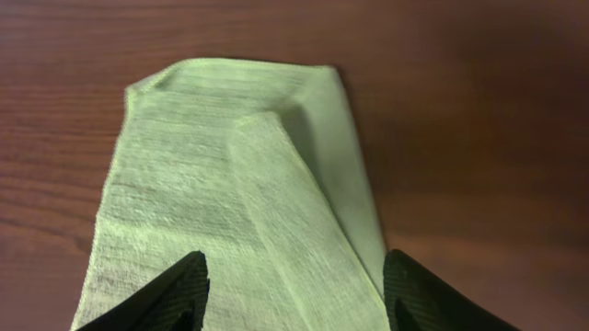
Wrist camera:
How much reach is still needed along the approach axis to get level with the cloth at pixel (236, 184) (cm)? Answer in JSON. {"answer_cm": 10.6}
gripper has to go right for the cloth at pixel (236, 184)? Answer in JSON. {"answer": false}
